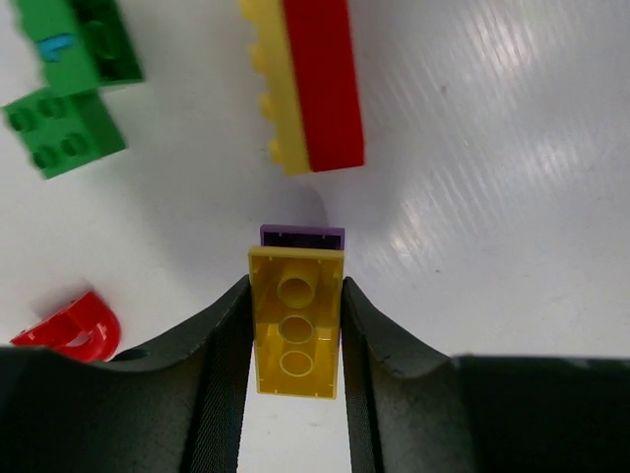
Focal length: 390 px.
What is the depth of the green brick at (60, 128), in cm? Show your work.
Real size ≈ 3.5 cm
Opposite edges: (25, 145), (106, 107)
Size in the image = √((106 - 25)² + (145 - 107)²) = 89 px
Depth = focal length · real size / size in the image = 390 · 3.5 / 89 = 15.3 cm
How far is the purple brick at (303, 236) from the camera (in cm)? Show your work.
Real size ≈ 3.1 cm
Opposite edges: (260, 234), (343, 239)
Size in the image = √((343 - 260)² + (239 - 234)²) = 83 px
Depth = focal length · real size / size in the image = 390 · 3.1 / 83 = 14.6 cm
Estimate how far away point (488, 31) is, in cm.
13.8
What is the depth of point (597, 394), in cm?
3.2
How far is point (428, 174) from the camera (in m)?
0.162
